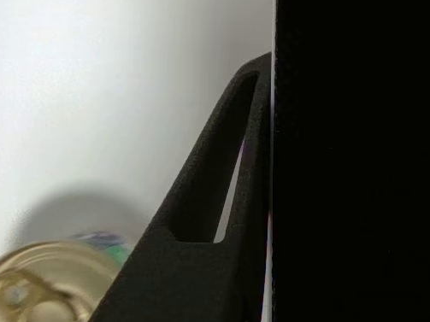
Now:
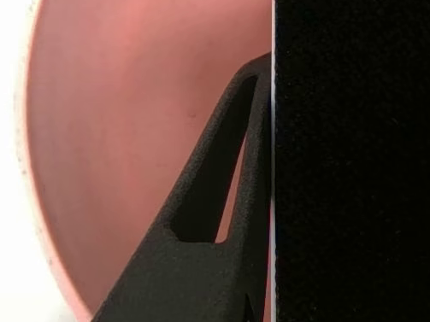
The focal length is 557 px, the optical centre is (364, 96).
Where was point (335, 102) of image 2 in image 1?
moved
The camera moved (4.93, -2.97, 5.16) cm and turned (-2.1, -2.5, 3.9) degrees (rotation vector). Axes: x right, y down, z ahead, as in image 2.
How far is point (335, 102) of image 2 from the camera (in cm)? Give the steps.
In image 1: it moved, so can't triangulate
Estimated depth ≈ 9.8 cm
